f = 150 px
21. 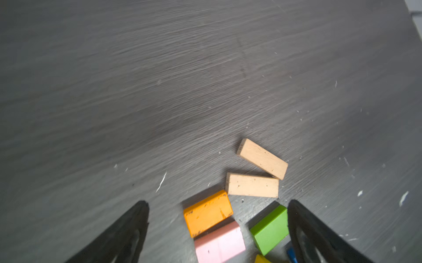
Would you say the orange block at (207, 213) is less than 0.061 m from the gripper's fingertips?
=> no
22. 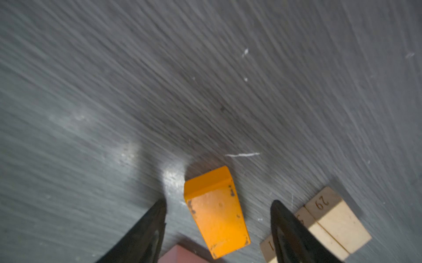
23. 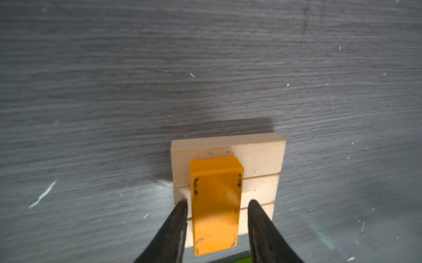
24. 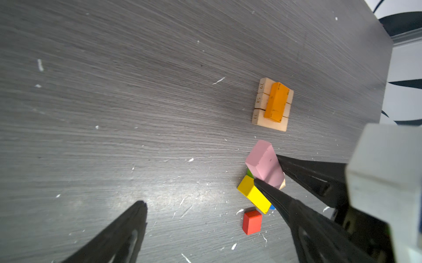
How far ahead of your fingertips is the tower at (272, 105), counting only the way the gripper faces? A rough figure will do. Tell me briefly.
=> Something like 0.17 m.
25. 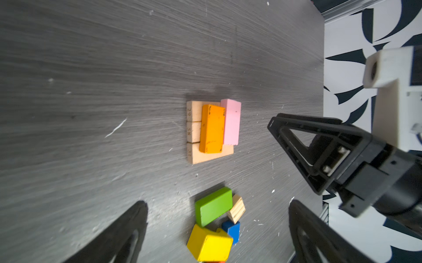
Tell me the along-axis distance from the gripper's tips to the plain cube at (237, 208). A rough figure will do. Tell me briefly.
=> Approximately 0.10 m.
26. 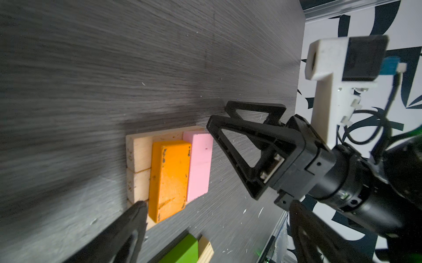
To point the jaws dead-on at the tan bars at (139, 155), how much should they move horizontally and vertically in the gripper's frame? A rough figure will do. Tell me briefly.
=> It needs 0.06 m to the left and 0.02 m up.
